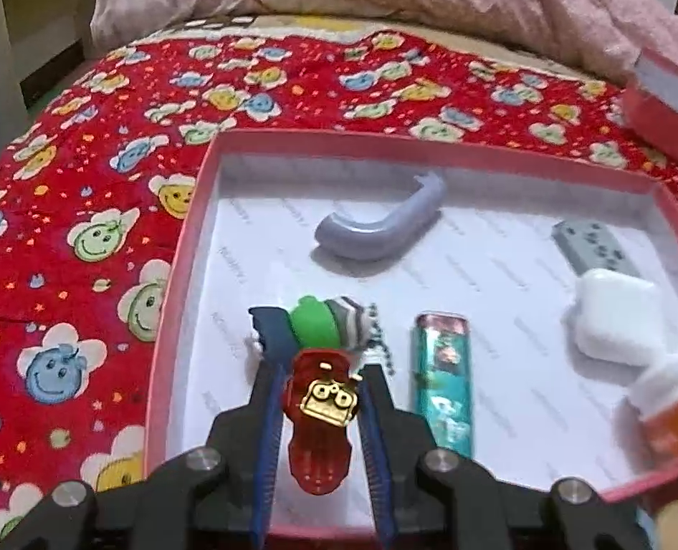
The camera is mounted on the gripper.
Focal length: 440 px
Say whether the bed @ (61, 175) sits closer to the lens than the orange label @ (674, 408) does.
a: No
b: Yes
a
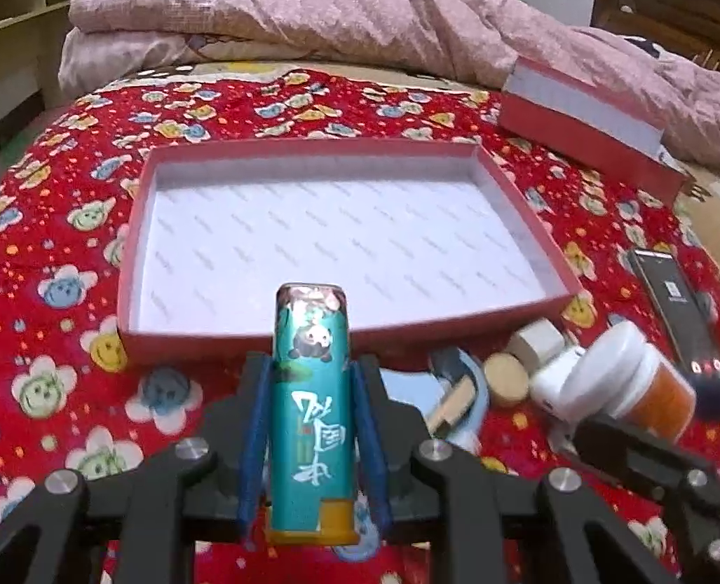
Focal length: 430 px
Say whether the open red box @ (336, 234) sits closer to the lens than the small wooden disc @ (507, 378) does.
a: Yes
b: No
b
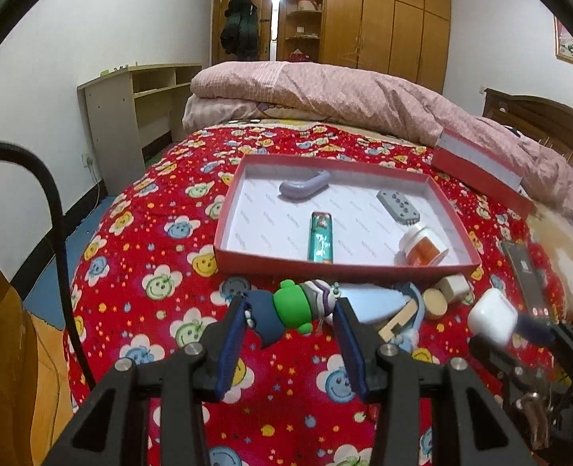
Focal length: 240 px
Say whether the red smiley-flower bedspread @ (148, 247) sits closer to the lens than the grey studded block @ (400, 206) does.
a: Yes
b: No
a
